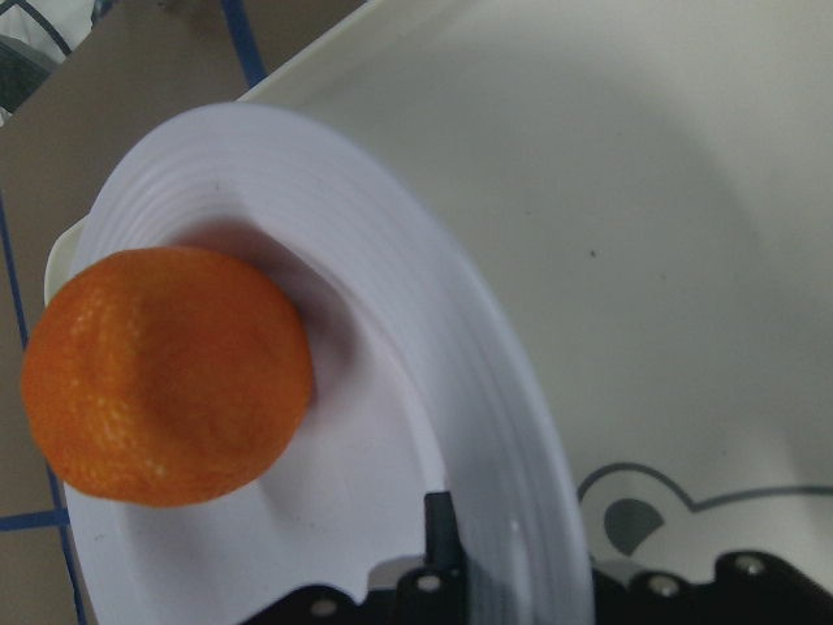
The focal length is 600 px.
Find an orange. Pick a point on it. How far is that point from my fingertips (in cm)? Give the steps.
Where the fingertips would meet: pixel (465, 534), depth ≈ 16.0 cm
Orange: pixel (165, 380), depth ≈ 13.9 cm
Forward = object depth - fingertip depth = 13.9 - 16.0 = -2.1 cm
Right of the fingertips ≈ -7.0 cm
Down from the fingertips ≈ -4.3 cm
Distance = sqrt(forward^2 + right^2 + down^2) = sqrt((-2.1)^2 + (-7.0)^2 + (-4.3)^2) = 8.5 cm
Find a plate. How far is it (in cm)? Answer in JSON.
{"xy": [430, 402], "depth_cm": 12.6}
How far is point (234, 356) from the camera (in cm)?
15.1
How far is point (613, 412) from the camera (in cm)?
16.5
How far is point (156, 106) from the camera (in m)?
0.275
